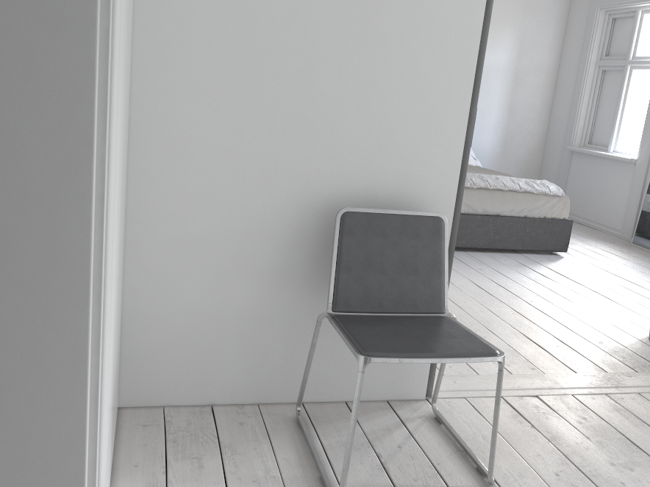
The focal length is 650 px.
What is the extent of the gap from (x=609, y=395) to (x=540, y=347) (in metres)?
0.54

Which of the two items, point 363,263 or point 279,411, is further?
point 279,411

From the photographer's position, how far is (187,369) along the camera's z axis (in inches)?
93.7

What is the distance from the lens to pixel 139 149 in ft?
7.03

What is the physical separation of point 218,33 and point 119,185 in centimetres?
74

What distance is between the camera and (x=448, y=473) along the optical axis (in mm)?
2154

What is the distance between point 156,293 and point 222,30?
3.01 ft

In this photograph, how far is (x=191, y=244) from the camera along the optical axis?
2.27m

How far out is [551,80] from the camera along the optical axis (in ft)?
26.0

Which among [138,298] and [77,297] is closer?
[77,297]

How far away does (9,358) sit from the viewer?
1.19m

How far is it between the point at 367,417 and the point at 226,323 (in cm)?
64

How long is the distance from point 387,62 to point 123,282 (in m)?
1.19

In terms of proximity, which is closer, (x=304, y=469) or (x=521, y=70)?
(x=304, y=469)

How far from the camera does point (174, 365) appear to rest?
2362 mm

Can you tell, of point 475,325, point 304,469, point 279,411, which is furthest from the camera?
point 475,325

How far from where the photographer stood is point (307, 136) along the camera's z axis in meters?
2.27

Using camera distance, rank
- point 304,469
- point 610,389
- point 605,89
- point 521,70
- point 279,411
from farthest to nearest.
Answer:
point 521,70 > point 605,89 > point 610,389 > point 279,411 > point 304,469

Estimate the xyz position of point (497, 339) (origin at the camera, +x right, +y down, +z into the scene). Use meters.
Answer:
(0.91, 0.51, 3.43)

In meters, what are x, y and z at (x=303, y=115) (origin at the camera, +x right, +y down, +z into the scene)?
(-0.07, -0.44, 2.25)

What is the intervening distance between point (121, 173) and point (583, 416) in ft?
6.73

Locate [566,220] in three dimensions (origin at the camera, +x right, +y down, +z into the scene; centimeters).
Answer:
(204, -19, 550)

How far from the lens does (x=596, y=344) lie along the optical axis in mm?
3523
